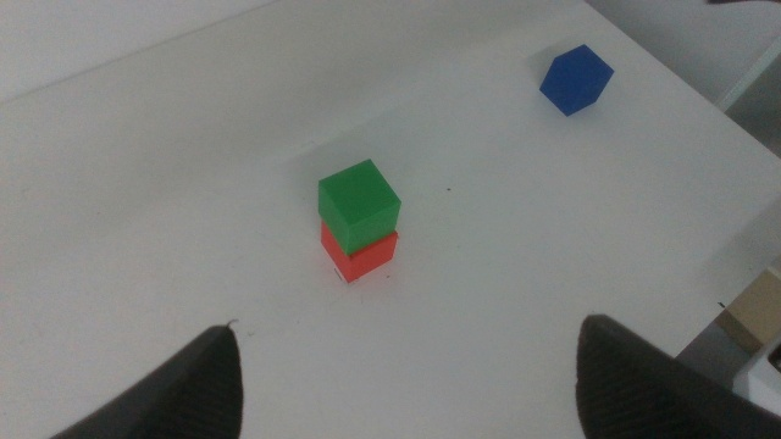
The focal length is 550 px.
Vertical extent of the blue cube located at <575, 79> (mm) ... 49
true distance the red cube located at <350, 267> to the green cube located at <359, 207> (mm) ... 75
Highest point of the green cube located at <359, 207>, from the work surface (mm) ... 106
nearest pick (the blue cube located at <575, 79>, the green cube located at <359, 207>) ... green cube
